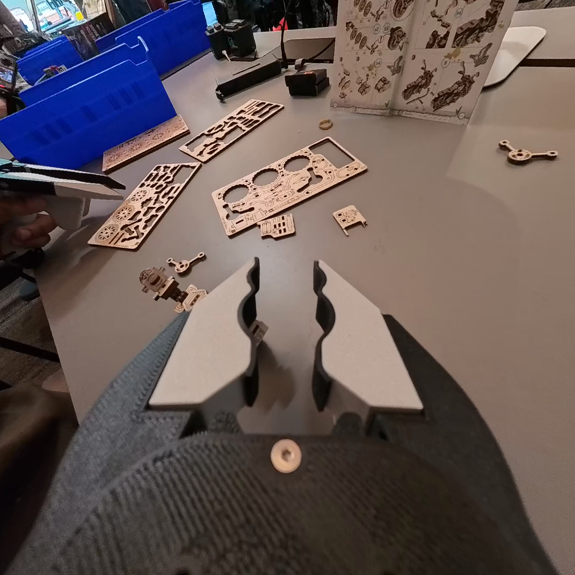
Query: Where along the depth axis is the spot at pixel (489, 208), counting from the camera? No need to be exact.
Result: 20 cm
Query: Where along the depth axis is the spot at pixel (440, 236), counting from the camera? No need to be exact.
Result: 20 cm
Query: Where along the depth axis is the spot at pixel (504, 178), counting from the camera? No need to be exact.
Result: 21 cm
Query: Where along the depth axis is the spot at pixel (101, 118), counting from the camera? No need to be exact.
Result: 44 cm
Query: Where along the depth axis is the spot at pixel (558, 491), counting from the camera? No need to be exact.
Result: 11 cm
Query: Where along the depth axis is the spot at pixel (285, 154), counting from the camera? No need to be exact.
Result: 32 cm
